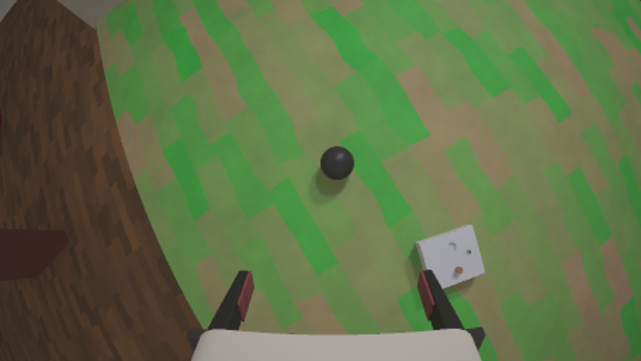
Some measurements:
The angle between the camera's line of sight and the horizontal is 78 degrees.
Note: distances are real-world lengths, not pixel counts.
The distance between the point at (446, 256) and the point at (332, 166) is 16.5 cm.
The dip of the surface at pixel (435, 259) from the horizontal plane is 0 degrees.
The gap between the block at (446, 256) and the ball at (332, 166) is 11.2 cm.
